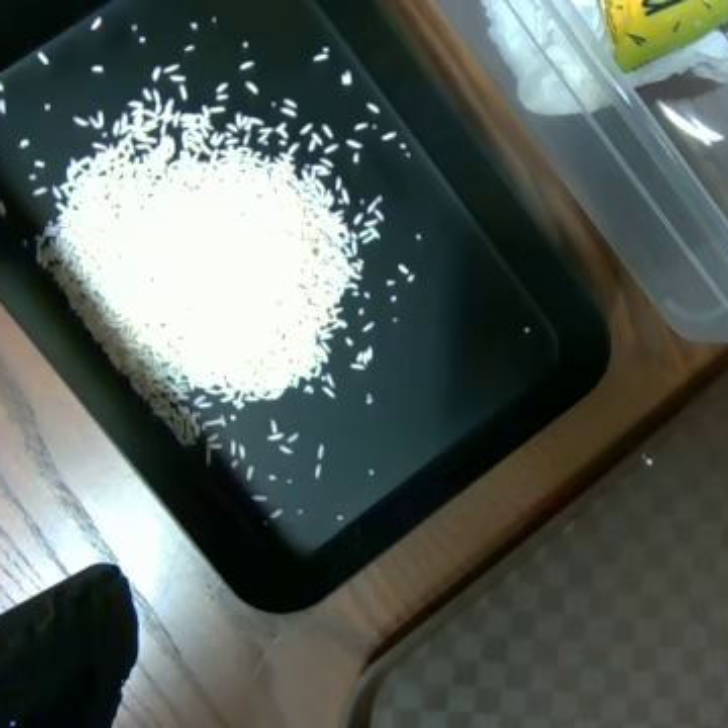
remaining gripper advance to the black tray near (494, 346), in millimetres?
210
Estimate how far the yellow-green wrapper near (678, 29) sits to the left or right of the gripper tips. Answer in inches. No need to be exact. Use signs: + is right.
+4
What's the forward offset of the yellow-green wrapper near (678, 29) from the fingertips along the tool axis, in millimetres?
239
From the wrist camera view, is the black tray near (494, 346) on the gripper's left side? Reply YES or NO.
NO
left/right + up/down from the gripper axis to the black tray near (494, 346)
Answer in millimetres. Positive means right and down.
(+28, +56)
